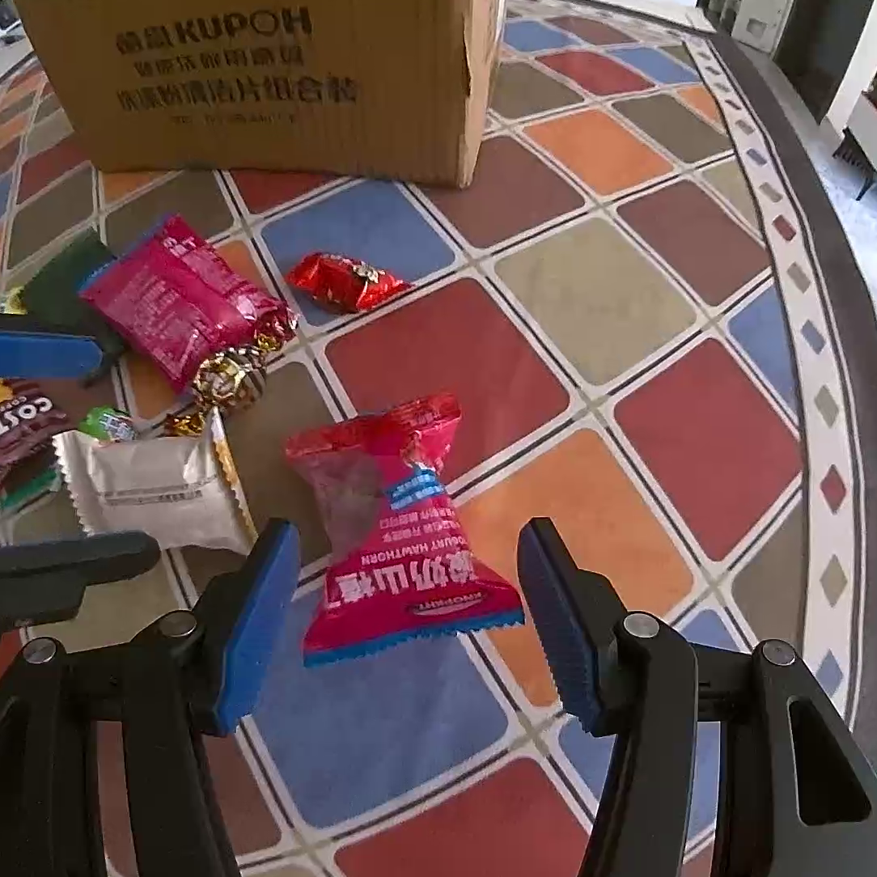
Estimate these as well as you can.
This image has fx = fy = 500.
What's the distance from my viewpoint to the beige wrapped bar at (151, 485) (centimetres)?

12.5

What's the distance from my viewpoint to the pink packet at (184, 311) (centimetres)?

16.9

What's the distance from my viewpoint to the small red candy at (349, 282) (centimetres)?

17.7

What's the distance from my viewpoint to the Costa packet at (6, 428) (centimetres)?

14.8

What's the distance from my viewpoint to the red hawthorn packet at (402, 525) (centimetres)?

12.1

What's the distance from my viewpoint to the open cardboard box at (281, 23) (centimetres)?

15.0

